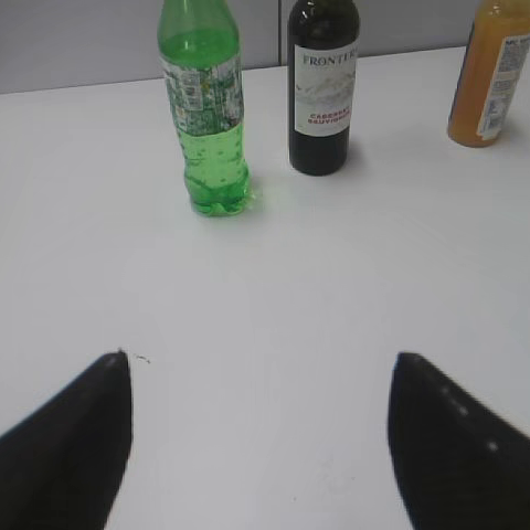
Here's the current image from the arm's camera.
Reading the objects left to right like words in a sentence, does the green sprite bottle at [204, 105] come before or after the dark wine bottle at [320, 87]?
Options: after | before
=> before
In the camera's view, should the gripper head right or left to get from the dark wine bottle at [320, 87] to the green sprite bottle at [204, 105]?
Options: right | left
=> left
